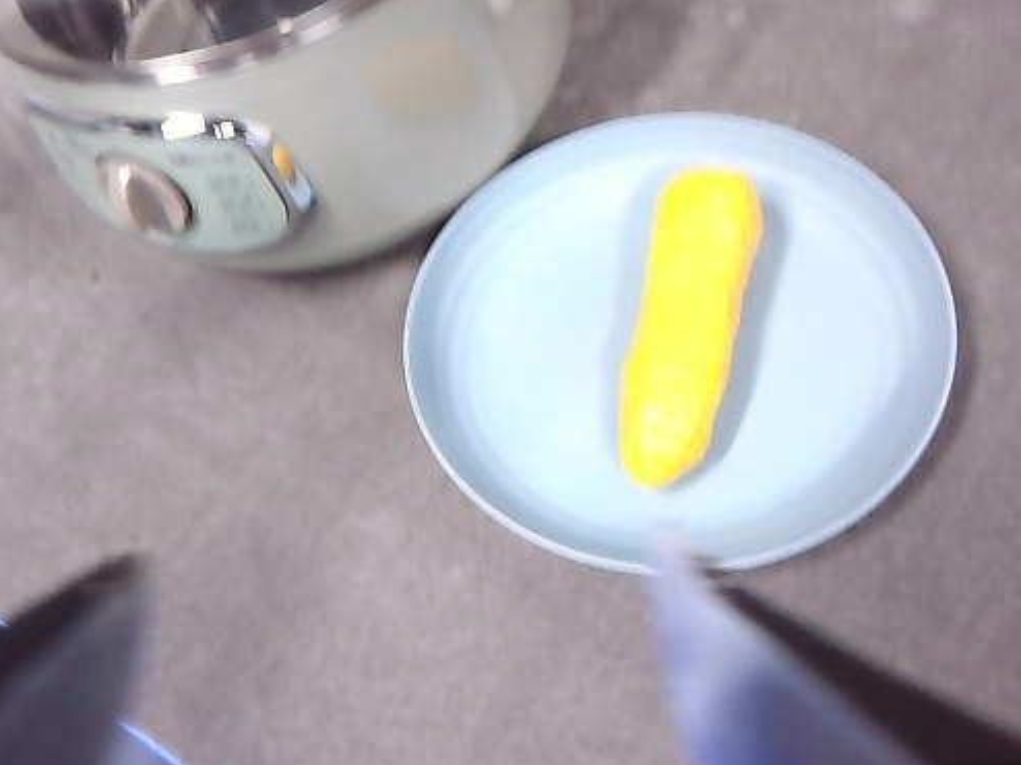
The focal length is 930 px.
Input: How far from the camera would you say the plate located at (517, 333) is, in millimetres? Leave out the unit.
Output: 389
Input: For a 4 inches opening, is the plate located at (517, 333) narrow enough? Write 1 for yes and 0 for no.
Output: 0
